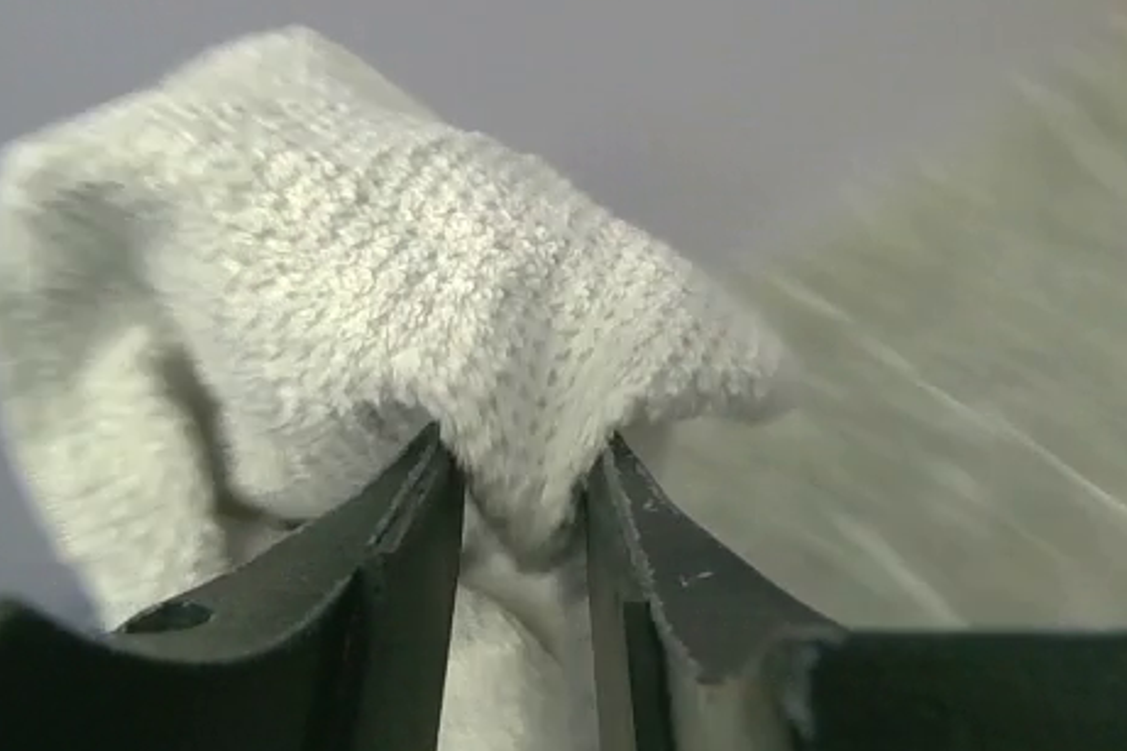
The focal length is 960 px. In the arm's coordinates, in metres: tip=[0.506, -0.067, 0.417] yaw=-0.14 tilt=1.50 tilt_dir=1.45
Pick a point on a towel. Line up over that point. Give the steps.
Towel: pixel (253, 272)
Where the gripper would land: (523, 447)
Gap right in the image ≈ -0.036 m
Gap up in the image ≈ 0.019 m
Image right, in the arm's axes = (cos(yaw), sin(yaw)) = (cos(-0.14), sin(-0.14)) = (0.990, -0.140)
Image up, in the arm's axes = (-sin(yaw), cos(yaw)) = (0.140, 0.990)
Move = gap right × image right + gap up × image up = -0.036 × (0.990, -0.140) + 0.019 × (0.140, 0.990) = (-0.033, 0.024) m
New position = tip + move = (0.506, -0.067) + (-0.033, 0.024) = (0.473, -0.043) m
Length of the move = √((-0.033)² + 0.024²) = 0.041 m
Lined up before moving (within 0.02 m)? 0.041 ≥ 0.02, so no
